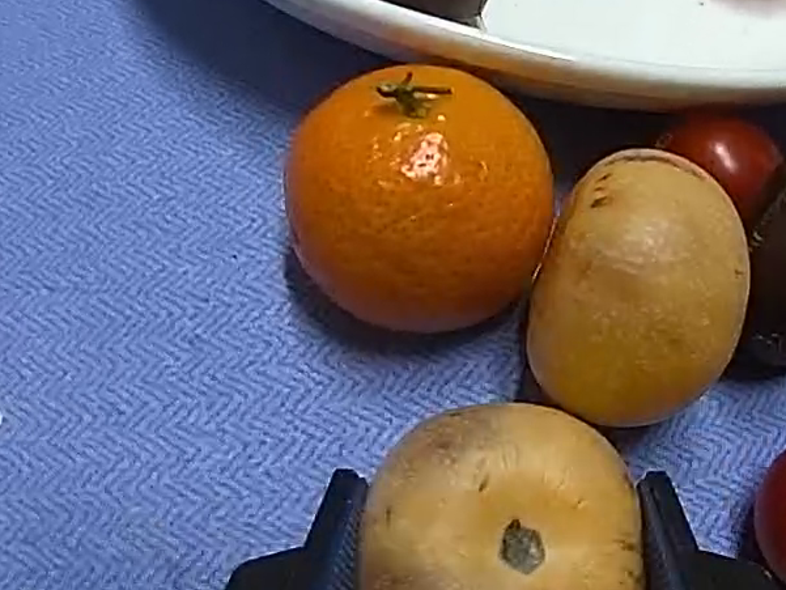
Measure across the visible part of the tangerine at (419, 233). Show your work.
Real size ≈ 4.3 cm
Edges: (419, 66), (419, 331)
Size in pixels = 331 - 66 = 265 px
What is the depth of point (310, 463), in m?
0.13
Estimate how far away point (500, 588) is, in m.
0.10
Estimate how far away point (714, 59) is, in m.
0.18
